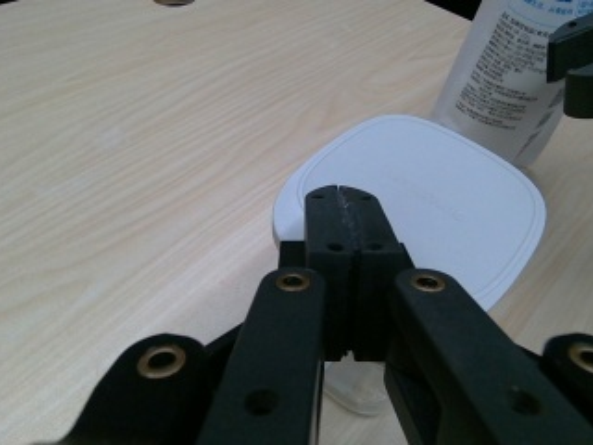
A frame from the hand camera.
Seen from the camera, the flat lid near x=438, y=195 lies at a depth of 12 cm.
The estimated depth of the point at x=239, y=145 from the camera is 31 cm.
Between the flat lid near x=438, y=195 and the point at x=358, y=130, the distance is 4 cm.
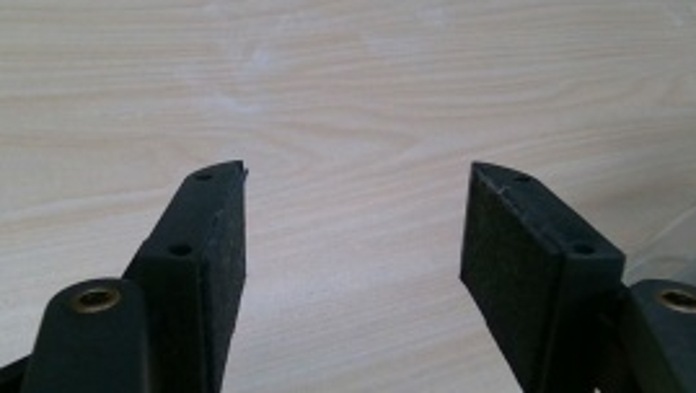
Seen from the camera, the point at x=503, y=107 lies at a depth of 33 cm.
The estimated depth of the point at x=567, y=285 from the camera is 8 cm.
Between the point at x=472, y=156 and the point at x=228, y=14, the distance is 16 cm.
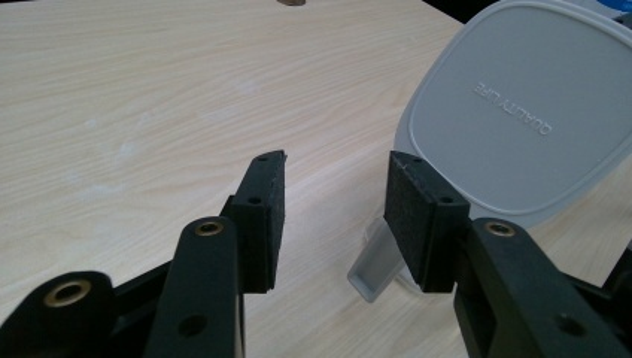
Seen from the camera, the lid near x=514, y=118 lies at a depth of 14 cm.
The estimated depth of the point at x=213, y=212 from the camera is 24 cm.
Between the point at x=106, y=69 and the lid near x=514, y=118, the distance is 36 cm.
